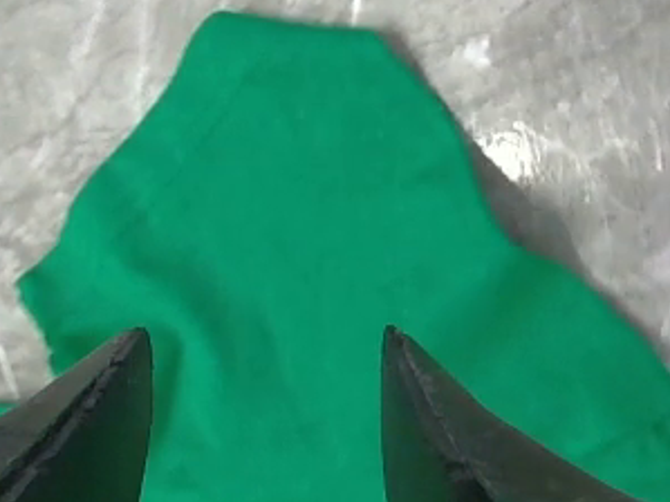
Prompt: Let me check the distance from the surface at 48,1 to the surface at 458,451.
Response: 25.4cm

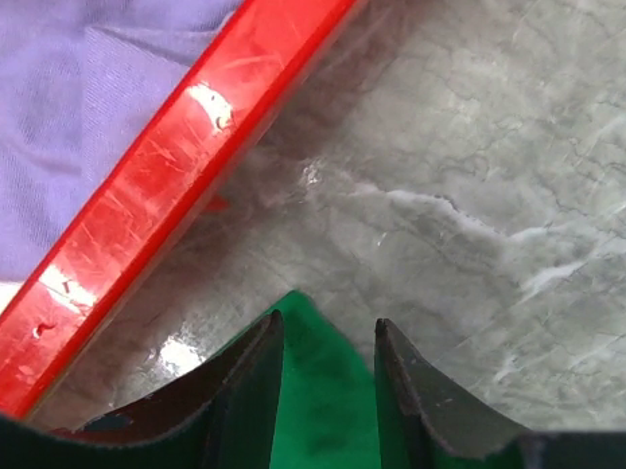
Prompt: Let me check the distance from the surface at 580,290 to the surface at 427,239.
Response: 5.4cm

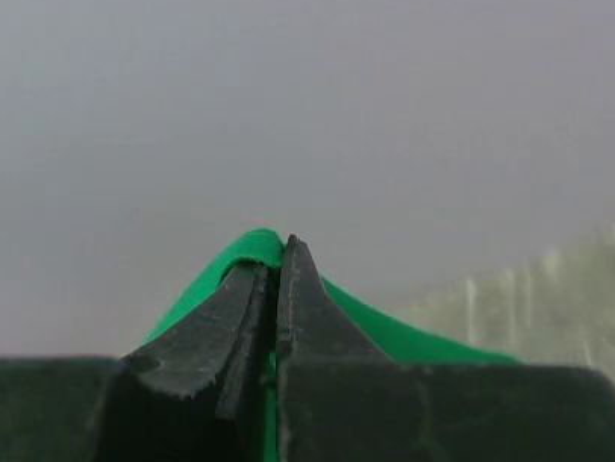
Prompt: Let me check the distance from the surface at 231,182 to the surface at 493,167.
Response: 24.1cm

